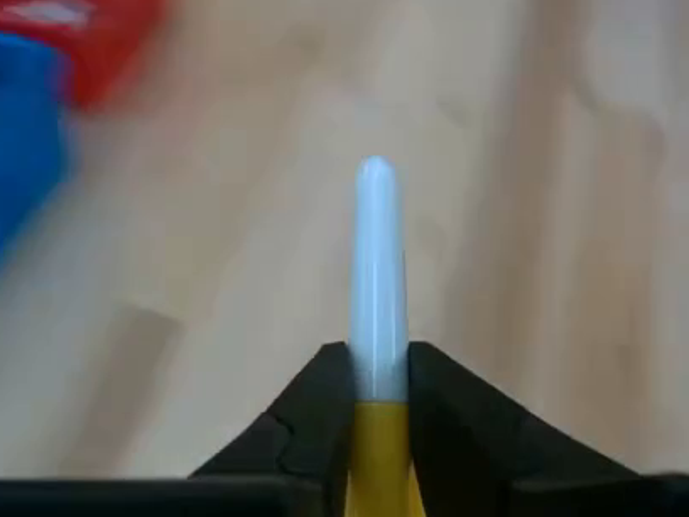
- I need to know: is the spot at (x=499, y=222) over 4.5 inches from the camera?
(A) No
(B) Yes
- B
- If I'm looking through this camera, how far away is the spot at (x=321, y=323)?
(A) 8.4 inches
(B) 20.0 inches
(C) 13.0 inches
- A
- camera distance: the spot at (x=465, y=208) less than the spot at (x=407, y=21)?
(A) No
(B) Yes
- B
